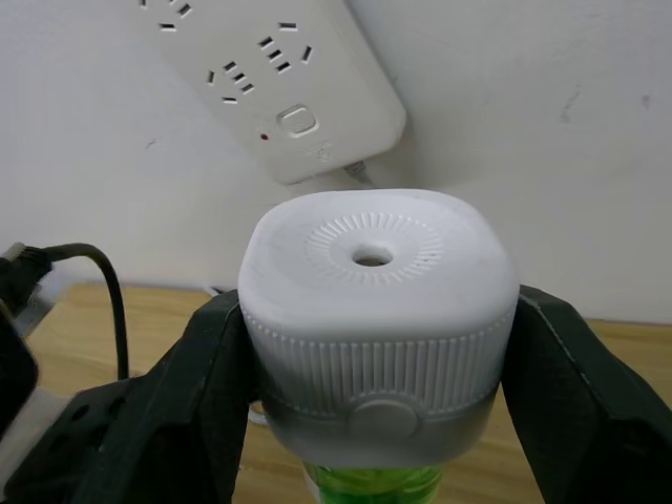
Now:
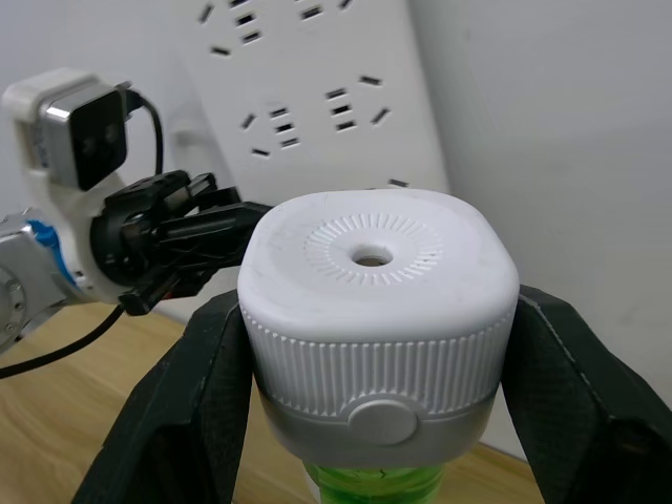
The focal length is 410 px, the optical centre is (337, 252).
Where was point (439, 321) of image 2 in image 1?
moved
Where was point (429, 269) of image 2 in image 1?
moved
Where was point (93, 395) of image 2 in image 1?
[96, 378]
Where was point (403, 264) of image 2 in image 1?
moved
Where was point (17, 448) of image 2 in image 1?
hidden
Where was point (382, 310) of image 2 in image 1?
moved
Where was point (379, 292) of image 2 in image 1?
moved
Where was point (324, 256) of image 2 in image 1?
moved
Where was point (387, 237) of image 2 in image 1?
moved
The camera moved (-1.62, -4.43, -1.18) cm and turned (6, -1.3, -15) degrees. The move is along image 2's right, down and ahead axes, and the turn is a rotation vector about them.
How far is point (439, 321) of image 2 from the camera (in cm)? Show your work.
Match in image 1: it moved, so can't triangulate
Depth by eye ≈ 6.8 cm
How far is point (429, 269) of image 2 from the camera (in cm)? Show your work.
Match in image 1: it moved, so can't triangulate
Depth by eye ≈ 8.0 cm
